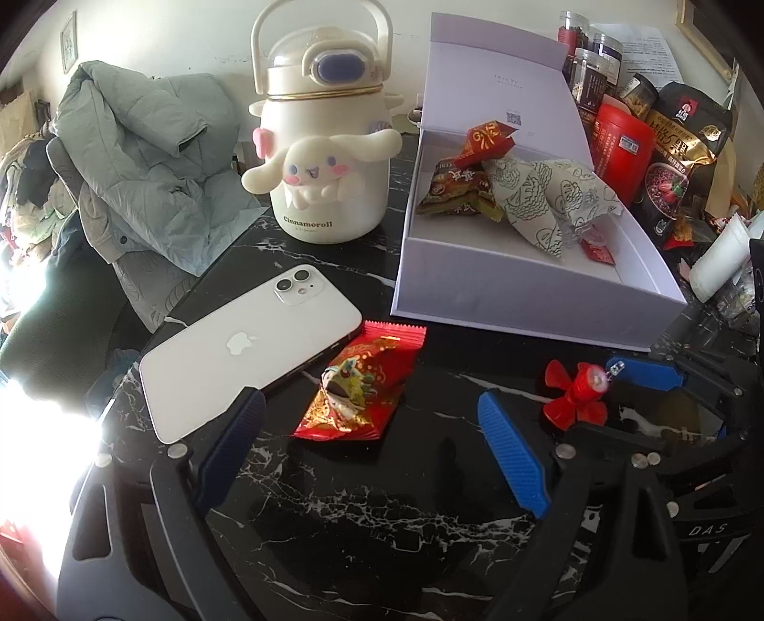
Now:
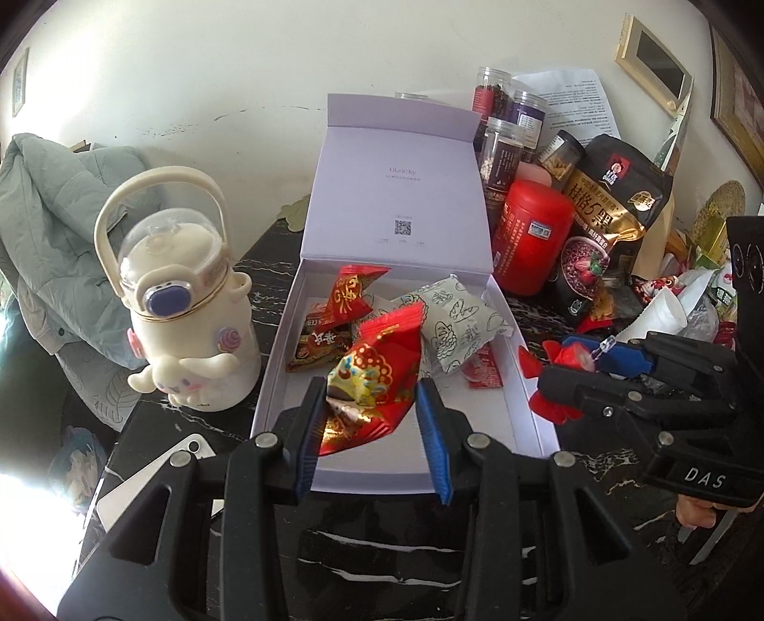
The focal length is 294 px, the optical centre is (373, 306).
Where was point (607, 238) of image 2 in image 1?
[684, 164]
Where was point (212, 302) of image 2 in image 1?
[370, 96]
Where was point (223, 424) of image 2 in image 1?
[339, 259]
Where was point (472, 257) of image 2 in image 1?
[576, 153]
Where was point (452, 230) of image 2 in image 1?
[556, 129]
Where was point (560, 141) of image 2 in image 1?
[636, 82]
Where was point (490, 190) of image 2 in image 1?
[582, 110]
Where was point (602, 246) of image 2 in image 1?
[681, 171]
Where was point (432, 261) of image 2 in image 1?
[543, 148]
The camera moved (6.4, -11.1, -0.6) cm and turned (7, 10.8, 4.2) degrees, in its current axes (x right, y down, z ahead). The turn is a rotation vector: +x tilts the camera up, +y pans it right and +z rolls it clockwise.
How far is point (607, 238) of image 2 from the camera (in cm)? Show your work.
Match in image 1: (684, 164)
Lens distortion: too large to triangulate
Depth: about 30.1 cm
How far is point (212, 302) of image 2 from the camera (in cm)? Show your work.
Match in image 1: (370, 96)
Lens distortion: too large to triangulate
Depth: about 16.9 cm
